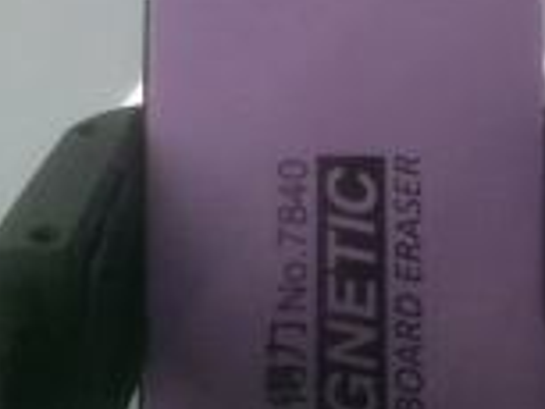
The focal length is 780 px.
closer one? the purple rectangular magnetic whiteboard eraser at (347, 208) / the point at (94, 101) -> the purple rectangular magnetic whiteboard eraser at (347, 208)
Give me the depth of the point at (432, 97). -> 8.6 centimetres
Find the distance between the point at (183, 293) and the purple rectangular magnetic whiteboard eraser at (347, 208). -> 2.0 centimetres
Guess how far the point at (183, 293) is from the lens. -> 8.4 centimetres
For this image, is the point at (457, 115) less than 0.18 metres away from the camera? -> yes
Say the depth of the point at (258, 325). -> 8.4 centimetres
